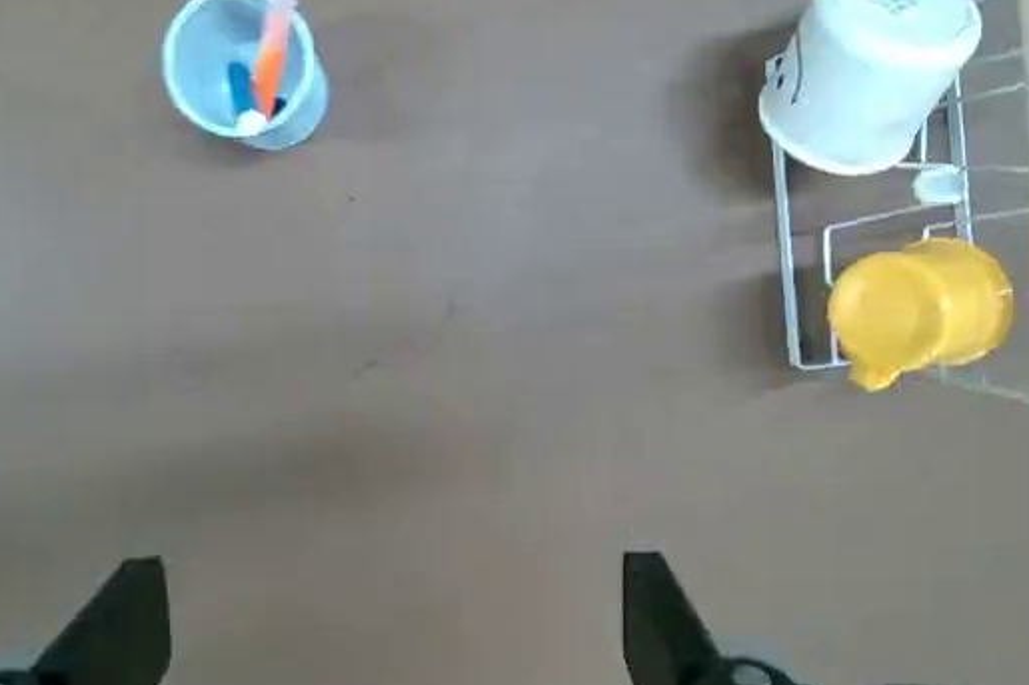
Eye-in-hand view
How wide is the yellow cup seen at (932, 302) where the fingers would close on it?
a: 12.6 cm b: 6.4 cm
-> b
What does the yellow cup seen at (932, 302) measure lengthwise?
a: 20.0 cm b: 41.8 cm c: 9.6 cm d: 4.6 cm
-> c
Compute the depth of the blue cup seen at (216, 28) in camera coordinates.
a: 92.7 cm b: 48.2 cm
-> b
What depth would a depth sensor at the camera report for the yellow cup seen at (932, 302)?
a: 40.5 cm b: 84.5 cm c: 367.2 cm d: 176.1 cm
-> a
